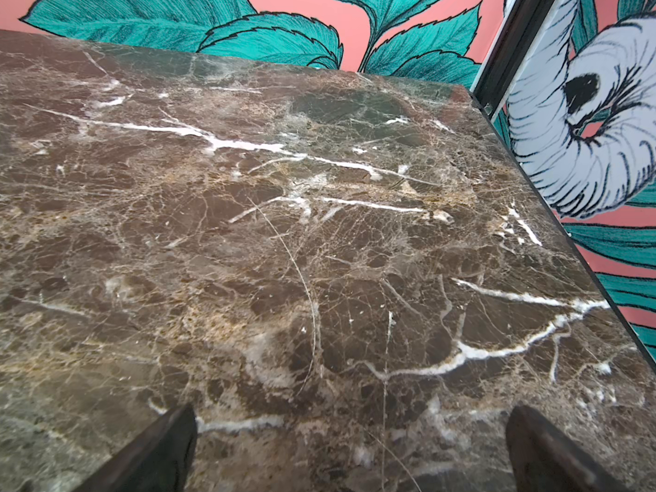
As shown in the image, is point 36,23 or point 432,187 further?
point 36,23

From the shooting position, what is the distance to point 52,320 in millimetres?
164

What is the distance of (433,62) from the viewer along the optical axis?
1.301ft

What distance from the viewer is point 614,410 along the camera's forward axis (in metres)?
0.165

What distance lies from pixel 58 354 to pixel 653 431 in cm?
30.7

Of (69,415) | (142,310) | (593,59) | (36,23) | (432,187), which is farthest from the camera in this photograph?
(36,23)

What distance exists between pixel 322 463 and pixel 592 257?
0.313 metres

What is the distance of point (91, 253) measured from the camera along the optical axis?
0.616 feet

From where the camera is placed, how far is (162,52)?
1.069 feet

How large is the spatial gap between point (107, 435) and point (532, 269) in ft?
0.854

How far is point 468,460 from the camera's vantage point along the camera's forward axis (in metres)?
0.146

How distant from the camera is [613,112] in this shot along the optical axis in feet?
0.898

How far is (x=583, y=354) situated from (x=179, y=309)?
0.782 ft

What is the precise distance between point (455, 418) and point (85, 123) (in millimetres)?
317

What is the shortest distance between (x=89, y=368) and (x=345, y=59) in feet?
1.251

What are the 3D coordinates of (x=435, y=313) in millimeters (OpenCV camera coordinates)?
(67, 39, 189)

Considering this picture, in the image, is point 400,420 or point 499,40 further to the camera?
point 499,40

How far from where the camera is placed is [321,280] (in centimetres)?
19.4

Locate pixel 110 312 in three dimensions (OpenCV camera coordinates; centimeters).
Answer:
(-11.0, 3.2, 17.0)

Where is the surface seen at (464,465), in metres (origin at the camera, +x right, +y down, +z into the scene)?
(0.064, 0.096, 0.144)

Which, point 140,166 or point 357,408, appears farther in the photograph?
point 140,166

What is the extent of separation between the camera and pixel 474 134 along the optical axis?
0.316 m

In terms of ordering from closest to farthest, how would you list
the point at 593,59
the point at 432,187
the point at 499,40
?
the point at 432,187 → the point at 593,59 → the point at 499,40
